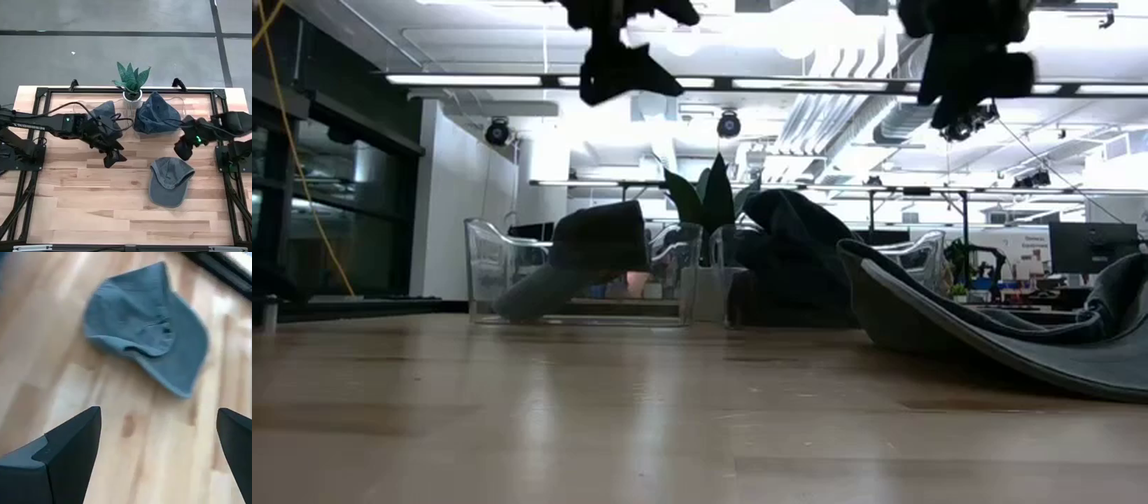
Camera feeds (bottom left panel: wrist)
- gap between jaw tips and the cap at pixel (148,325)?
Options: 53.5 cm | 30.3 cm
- 30.3 cm
